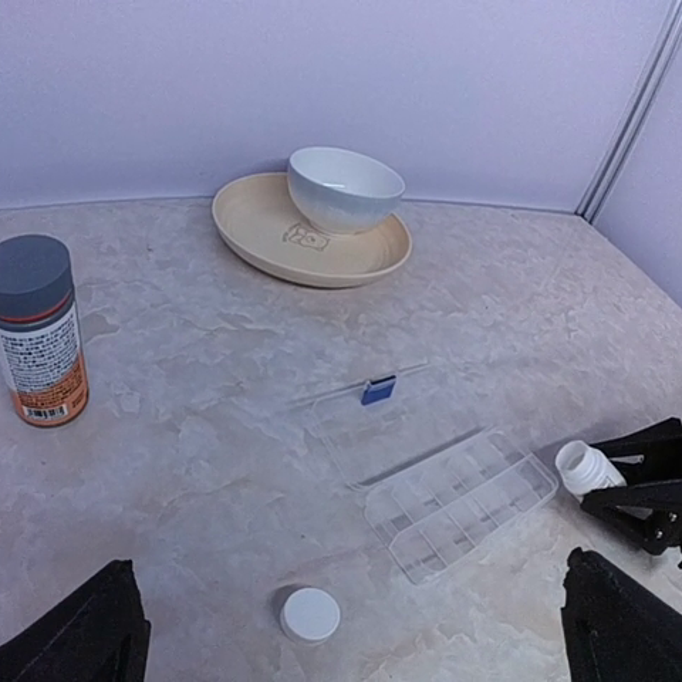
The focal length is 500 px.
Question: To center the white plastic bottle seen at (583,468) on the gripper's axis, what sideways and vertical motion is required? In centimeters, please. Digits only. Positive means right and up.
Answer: +14.9, -11.1

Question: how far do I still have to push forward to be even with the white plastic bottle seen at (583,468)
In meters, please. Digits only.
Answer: 0.159

